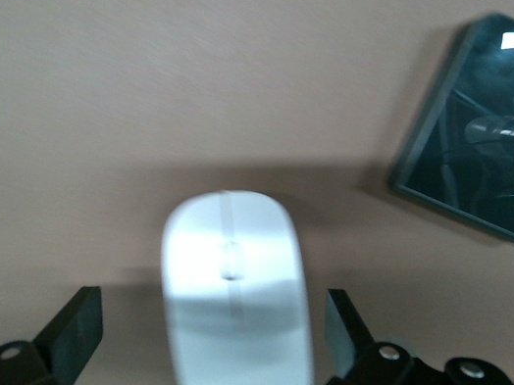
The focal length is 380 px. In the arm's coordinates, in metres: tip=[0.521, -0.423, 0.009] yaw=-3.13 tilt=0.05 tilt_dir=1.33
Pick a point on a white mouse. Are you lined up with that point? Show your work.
White mouse: pixel (231, 267)
Spot straight below the gripper: (214, 297)
Gap right in the image ≈ 0.008 m
Gap up in the image ≈ 0.014 m
Image right, in the arm's axes = (cos(yaw), sin(yaw)) = (cos(-3.13), sin(-3.13)) = (-1.000, -0.012)
Image up, in the arm's axes = (-sin(yaw), cos(yaw)) = (0.012, -1.000)
Move = gap right × image right + gap up × image up = 0.008 × (-1.000, -0.012) + 0.014 × (0.012, -1.000) = (-0.008, -0.014) m
New position = tip + move = (0.521, -0.423) + (-0.008, -0.014) = (0.513, -0.437) m
Length of the move = √((-0.008)² + (-0.014)²) = 0.016 m
Lined up (within 0.02 m)? 0.016 < 0.02, so yes
